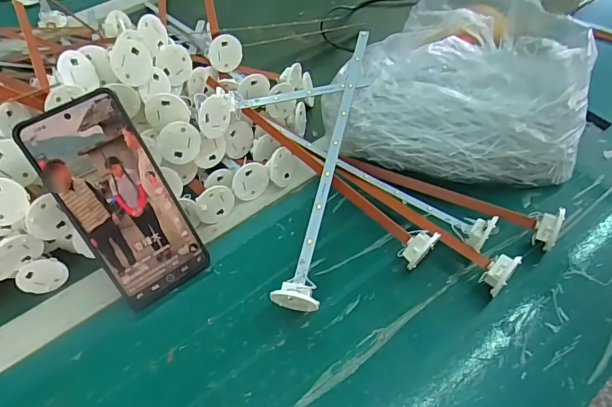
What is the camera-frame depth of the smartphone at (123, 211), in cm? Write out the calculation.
Edge pixels: (57, 106), (173, 289)
Physical size across the line of sight ≈ 17.3 cm
Size in pixels = sqrt((173 - 57)^2 + (289 - 106)^2) = 217 px
Focal length ≈ 450 px
Depth = focal length * physical size / size in pixels = 450 * 17.3 / 217 = 35.9 cm
